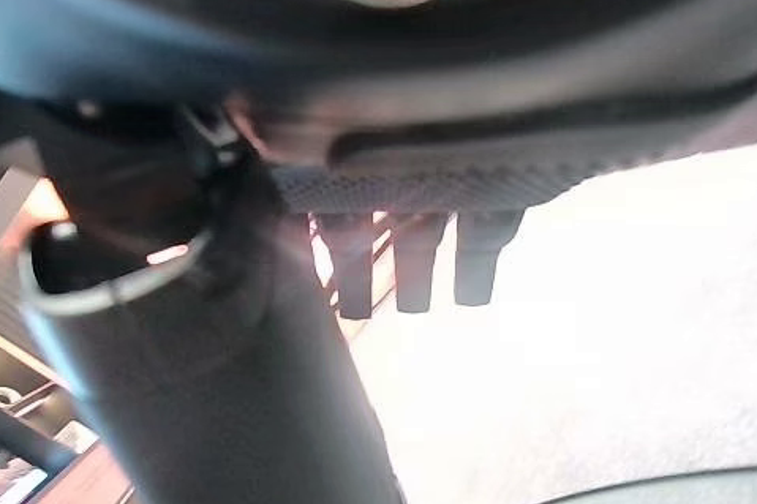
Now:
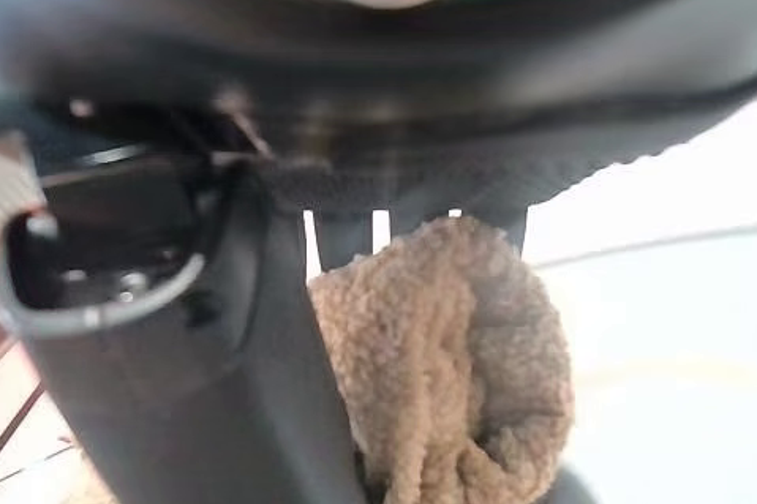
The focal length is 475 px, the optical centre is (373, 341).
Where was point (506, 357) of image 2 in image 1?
out of view
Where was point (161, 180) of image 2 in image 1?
on the gripper
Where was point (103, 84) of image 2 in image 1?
on the gripper
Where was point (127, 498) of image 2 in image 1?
on the gripper
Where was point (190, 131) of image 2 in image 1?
on the gripper
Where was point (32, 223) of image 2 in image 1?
on the gripper
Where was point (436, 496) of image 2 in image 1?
out of view
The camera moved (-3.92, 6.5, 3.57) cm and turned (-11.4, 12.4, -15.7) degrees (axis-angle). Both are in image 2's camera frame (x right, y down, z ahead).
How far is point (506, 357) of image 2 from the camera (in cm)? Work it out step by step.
In image 1: out of view, so can't triangulate
Estimated depth: about 8.4 cm
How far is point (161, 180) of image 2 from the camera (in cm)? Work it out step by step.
In image 1: it moves with the camera, so can't triangulate
Estimated depth: about 5.5 cm
